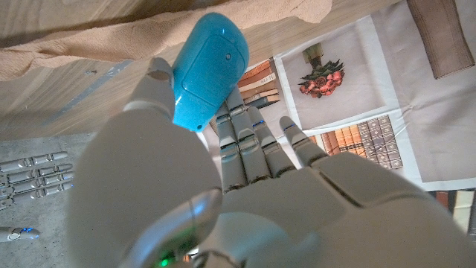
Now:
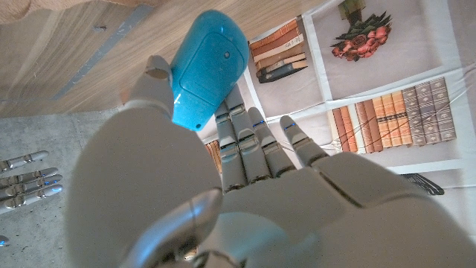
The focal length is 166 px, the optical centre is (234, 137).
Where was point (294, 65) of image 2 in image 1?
[268, 99]
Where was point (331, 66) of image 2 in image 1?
[299, 101]
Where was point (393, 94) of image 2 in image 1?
[351, 127]
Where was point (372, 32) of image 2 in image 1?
[330, 75]
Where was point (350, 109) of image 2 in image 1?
[317, 139]
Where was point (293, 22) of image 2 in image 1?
[266, 63]
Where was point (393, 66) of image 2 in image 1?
[348, 104]
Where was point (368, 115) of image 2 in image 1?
[332, 144]
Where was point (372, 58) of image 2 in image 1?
[331, 96]
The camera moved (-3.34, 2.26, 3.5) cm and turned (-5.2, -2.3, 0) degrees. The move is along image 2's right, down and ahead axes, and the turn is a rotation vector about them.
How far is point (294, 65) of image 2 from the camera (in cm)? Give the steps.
Match in image 1: (268, 99)
Lens distortion: small, but non-square pixels can throw off triangulation
Estimated depth ~ 40.1 cm
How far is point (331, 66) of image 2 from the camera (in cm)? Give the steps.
Match in image 1: (299, 101)
Lens distortion: small, but non-square pixels can throw off triangulation
Estimated depth ~ 36.6 cm
